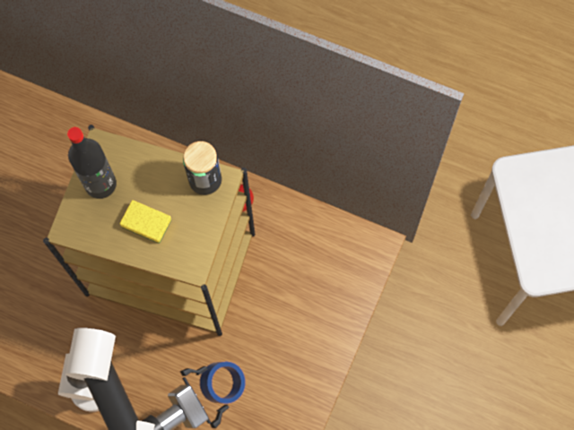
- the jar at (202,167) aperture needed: 0.08 meters
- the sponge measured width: 0.07 meters
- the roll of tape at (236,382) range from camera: 2.53 meters
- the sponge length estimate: 0.10 meters
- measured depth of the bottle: 2.29 meters
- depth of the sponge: 2.42 meters
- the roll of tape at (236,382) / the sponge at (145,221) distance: 0.45 meters
